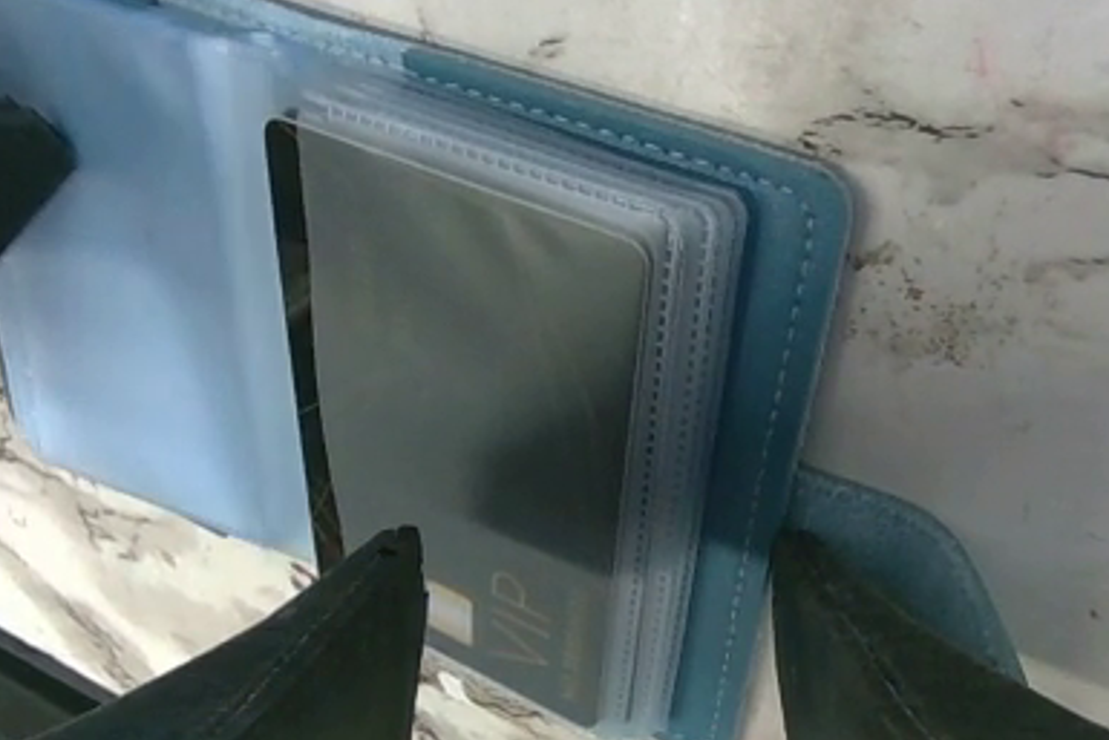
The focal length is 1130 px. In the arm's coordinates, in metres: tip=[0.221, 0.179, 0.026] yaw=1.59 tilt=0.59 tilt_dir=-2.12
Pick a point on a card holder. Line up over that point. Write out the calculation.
Card holder: pixel (205, 321)
Where the gripper would land: (605, 545)
Gap right in the picture ≈ -0.074 m
Gap up in the picture ≈ 0.015 m
Picture right, in the arm's axes = (cos(yaw), sin(yaw)) = (cos(1.59), sin(1.59)) = (-0.019, 1.000)
Picture up, in the arm's axes = (-sin(yaw), cos(yaw)) = (-1.000, -0.019)
Move = gap right · picture right + gap up · picture up = -0.074 · (-0.019, 1.000) + 0.015 · (-1.000, -0.019) = (-0.014, -0.074) m
Target = tip + move = (0.221, 0.179) + (-0.014, -0.074) = (0.207, 0.105) m
Distance to move = √((-0.014)² + (-0.074)²) = 0.075 m
Lined up before moving (within 0.02 m)? 0.075 ≥ 0.02, so no
